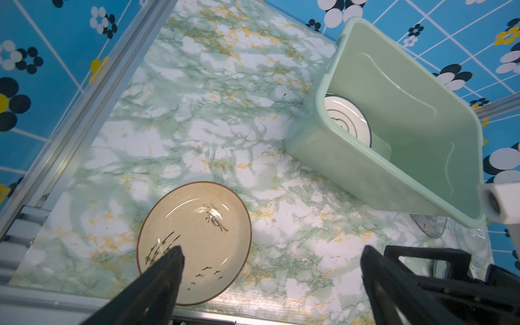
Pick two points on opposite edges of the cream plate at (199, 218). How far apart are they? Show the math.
Actual size ~ 18.1 cm
Edge pixels: (155, 205), (237, 275)
Size in pixels = sqrt((237 - 155)**2 + (275 - 205)**2) = 108 px
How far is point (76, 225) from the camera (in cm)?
28.8
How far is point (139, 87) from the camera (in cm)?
37.4
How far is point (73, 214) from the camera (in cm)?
29.1
